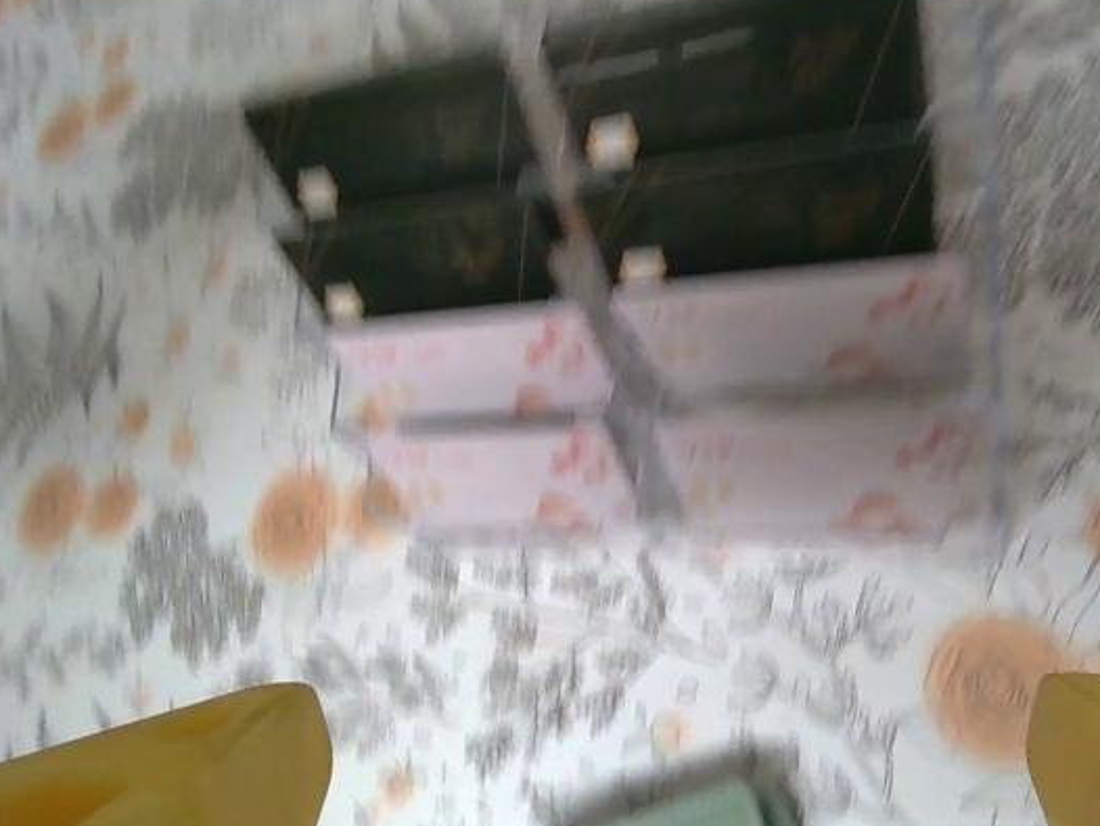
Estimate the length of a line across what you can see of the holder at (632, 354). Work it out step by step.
Real span ≈ 21.4 cm
Edges: (307, 281), (1000, 242)
Span in pixels = √((1000 - 307)² + (281 - 242)²) = 694 px
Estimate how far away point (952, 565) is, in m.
0.231
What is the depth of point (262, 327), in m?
0.360
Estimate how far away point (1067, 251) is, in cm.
24.7
